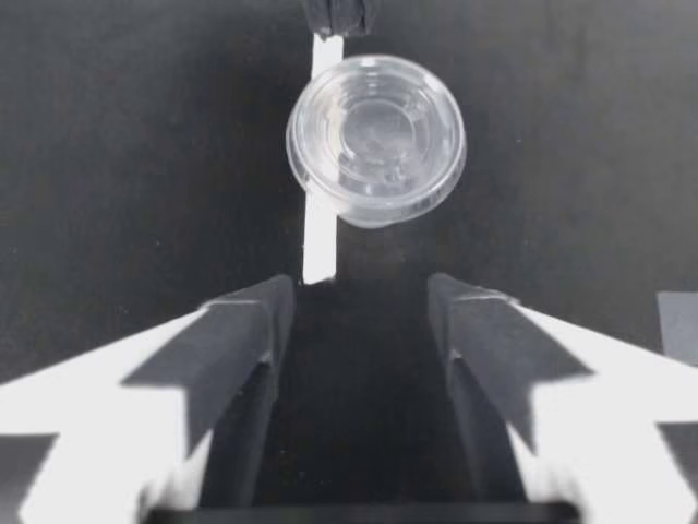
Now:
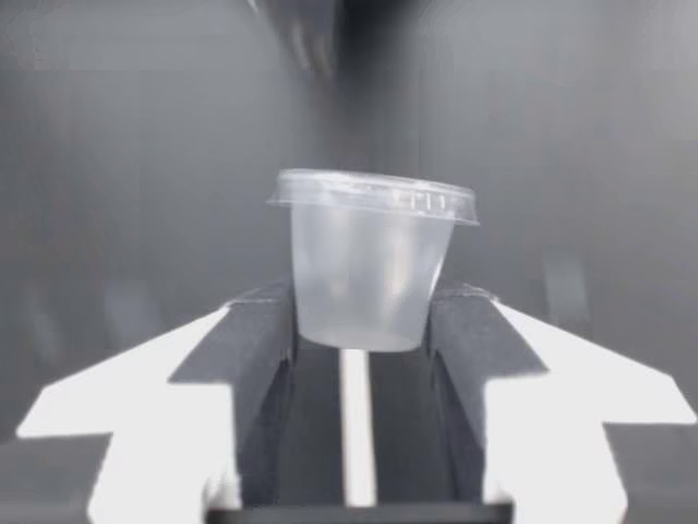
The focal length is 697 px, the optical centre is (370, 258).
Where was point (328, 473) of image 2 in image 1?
[278, 44]
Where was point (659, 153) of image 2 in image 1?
out of view
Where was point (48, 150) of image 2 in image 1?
out of view
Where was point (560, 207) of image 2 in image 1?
out of view
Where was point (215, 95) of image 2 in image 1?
out of view
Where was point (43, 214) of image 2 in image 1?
out of view
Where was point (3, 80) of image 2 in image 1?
out of view
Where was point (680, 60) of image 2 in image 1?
out of view
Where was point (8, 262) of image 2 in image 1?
out of view
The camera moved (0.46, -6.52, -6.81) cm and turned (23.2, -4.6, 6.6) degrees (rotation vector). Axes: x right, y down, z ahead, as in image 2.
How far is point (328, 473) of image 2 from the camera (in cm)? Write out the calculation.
Same point in image 1: (278, 44)
Lens distortion: small
Without the rotation = (278, 44) rotated by (-23.2, 4.6, -6.6) degrees = (330, 341)
Disparity in y = 341 − 473 = -132 px
Pixels from centre = 341 − 258 = 83 px
Depth = (focal length × move down − pixels from centre × move ahead) / disparity = (697 × (-6.52) − 83 × (-6.81)) / (-132) = (-4544.44 − (-565.23)) / (-132) = -3979.21 / (-132) = 30.1 cm
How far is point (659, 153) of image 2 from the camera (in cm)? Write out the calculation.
Same point in image 1: out of view, so can't triangulate
Depth ≈ 40.4 cm
